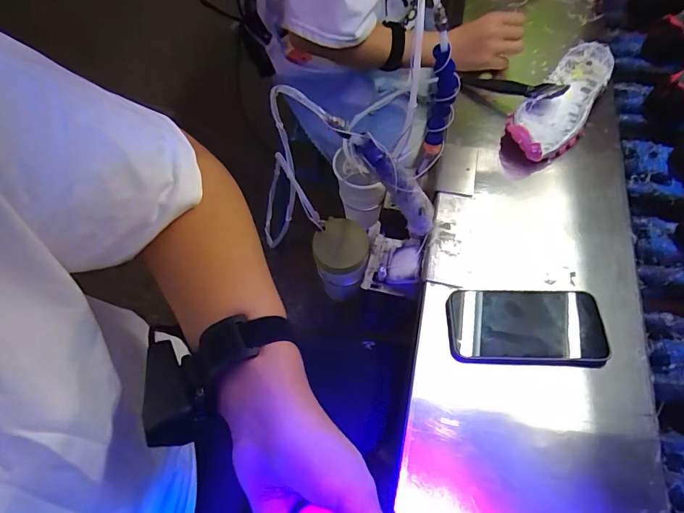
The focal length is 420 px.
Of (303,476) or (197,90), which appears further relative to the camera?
(197,90)

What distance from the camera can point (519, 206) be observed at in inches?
21.68

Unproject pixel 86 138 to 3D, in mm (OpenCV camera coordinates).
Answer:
(-149, -69, 247)

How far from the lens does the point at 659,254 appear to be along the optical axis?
0.564 meters

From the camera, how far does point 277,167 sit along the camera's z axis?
0.714 meters

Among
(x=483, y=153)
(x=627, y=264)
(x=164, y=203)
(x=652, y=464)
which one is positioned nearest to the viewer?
(x=164, y=203)

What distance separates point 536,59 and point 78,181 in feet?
2.393

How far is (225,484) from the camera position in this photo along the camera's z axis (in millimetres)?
471

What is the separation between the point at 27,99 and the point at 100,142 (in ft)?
0.147

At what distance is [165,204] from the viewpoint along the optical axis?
30.6cm

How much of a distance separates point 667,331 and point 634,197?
0.205 metres

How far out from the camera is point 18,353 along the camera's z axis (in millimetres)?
233

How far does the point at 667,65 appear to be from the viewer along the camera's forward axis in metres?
0.750

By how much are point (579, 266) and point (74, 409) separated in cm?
52.6

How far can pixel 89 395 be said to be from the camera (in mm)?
292

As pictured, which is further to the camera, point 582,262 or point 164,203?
point 582,262

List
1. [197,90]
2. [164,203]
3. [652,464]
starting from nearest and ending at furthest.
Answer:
[164,203] < [652,464] < [197,90]

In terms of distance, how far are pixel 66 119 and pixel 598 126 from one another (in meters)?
0.671

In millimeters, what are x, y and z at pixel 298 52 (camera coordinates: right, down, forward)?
(-79, -368, 764)

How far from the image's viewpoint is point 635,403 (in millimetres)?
438

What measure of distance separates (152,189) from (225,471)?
334mm

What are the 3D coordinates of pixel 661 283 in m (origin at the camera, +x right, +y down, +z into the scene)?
(0.414, 0.035, 0.549)

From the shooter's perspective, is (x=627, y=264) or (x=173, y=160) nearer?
(x=173, y=160)
